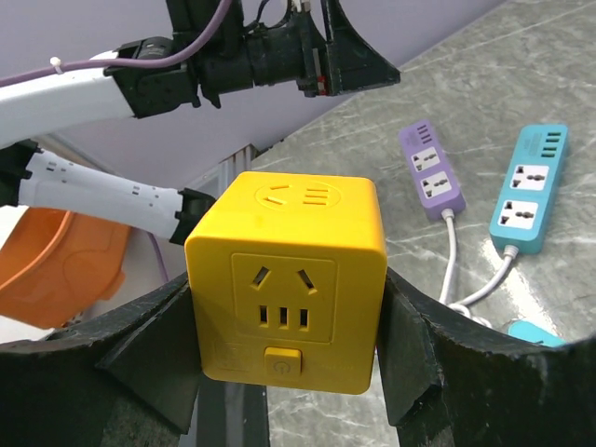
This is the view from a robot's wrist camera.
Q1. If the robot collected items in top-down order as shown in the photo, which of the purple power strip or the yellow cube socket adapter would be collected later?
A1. the yellow cube socket adapter

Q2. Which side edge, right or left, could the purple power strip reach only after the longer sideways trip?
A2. left

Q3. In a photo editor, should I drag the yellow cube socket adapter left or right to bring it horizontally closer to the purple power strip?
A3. right

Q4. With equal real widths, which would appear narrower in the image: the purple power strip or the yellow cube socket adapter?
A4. the purple power strip

